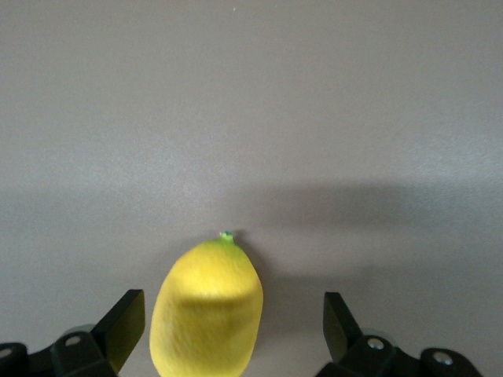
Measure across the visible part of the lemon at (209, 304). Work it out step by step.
True size ≈ 6.2 cm
Edges: (155, 304), (262, 304)
Apparent size = 262 − 155 = 107 px
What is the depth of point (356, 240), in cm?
20.8
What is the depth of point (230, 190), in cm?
21.2
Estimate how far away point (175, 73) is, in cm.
21.4
